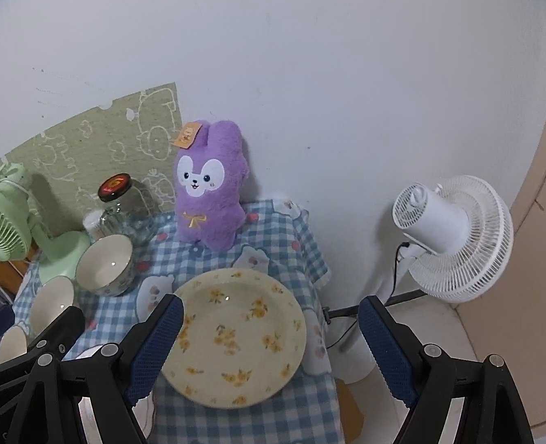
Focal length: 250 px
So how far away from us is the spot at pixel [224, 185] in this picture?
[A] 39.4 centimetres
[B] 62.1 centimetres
A
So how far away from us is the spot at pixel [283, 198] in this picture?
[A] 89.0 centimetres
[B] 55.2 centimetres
B
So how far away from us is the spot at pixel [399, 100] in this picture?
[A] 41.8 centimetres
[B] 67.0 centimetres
A
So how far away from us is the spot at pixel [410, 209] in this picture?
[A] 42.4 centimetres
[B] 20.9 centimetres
A
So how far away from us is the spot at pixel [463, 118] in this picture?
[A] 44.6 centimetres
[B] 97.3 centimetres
A
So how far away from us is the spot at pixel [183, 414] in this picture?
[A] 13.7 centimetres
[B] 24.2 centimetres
B
